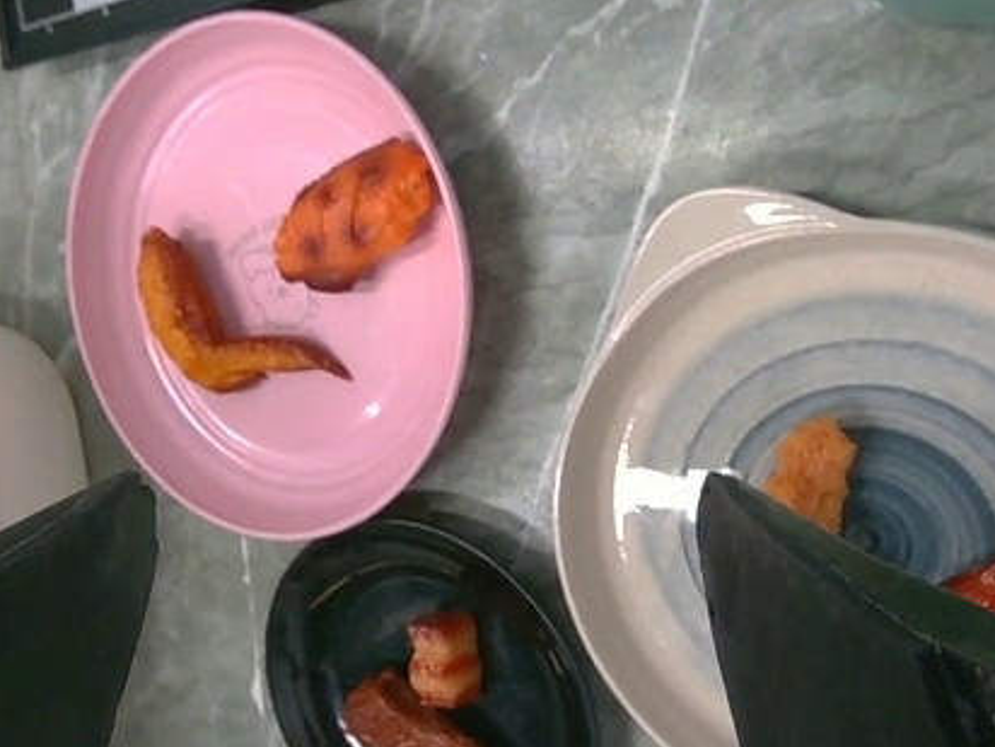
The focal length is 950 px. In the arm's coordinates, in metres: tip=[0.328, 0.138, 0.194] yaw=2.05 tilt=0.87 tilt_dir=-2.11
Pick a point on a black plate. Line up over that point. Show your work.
Black plate: at (351, 595)
Going straight down, the gripper lands at: (735, 357)
Offset right in the image ≈ -0.144 m
Offset up in the image ≈ -0.106 m
Image right, in the arm's axes = (cos(yaw), sin(yaw)) = (cos(2.05), sin(2.05)) = (-0.461, 0.887)
Image up, in the arm's axes = (-sin(yaw), cos(yaw)) = (-0.887, -0.461)
Move = offset right × image right + offset up × image up = -0.144 × (-0.461, 0.887) + (-0.106) × (-0.887, -0.461) = (0.160, -0.079) m
New position = tip + move = (0.328, 0.138) + (0.160, -0.079) = (0.488, 0.059) m
Length of the move = √(0.160² + (-0.079)²) = 0.178 m
Lined up before moving (within 0.02 m)? 0.178 ≥ 0.02, so no
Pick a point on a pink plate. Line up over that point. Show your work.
Pink plate: at (249, 102)
Going straight down, the gripper lands at: (735, 357)
Offset right in the image ≈ -0.191 m
Offset up in the image ≈ 0.086 m
Image right, in the arm's axes = (cos(yaw), sin(yaw)) = (cos(2.05), sin(2.05)) = (-0.461, 0.887)
Image up, in the arm's axes = (-sin(yaw), cos(yaw)) = (-0.887, -0.461)
Move = offset right × image right + offset up × image up = -0.191 × (-0.461, 0.887) + 0.086 × (-0.887, -0.461) = (0.012, -0.209) m
New position = tip + move = (0.328, 0.138) + (0.012, -0.209) = (0.340, -0.071) m
Length of the move = √(0.012² + (-0.209)²) = 0.209 m
Lined up before moving (within 0.02 m)? 0.209 ≥ 0.02, so no
